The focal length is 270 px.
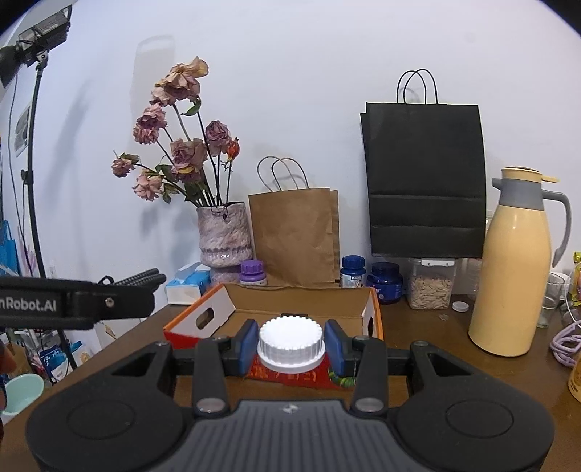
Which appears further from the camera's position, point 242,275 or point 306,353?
point 242,275

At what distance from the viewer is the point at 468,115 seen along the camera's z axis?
39.9 cm

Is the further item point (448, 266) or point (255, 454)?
point (448, 266)

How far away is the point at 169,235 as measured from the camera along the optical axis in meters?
0.81

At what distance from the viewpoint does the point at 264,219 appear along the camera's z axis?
64.3 cm

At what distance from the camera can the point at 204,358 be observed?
7.9 cm

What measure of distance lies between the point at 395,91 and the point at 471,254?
41.9 centimetres

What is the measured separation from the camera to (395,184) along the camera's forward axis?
0.50m

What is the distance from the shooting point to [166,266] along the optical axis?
841 mm

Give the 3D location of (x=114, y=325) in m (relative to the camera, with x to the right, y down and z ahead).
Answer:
(-0.807, 0.290, 1.013)

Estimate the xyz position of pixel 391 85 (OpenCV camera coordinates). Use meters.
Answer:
(0.242, -0.430, 0.521)

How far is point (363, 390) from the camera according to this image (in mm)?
63

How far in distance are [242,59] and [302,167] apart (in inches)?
14.62

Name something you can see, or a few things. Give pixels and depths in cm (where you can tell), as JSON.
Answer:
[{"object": "worktop", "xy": [418, 326], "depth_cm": 48.4}, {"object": "cardboard box", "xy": [378, 312], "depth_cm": 41.3}, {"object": "clear glass", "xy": [551, 299]}, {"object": "white ribbed cap", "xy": [291, 332], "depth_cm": 13.6}]

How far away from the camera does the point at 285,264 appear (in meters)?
0.64

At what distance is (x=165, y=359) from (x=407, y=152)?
546mm

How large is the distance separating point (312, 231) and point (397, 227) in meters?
0.19

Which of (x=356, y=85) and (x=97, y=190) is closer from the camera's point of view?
(x=356, y=85)
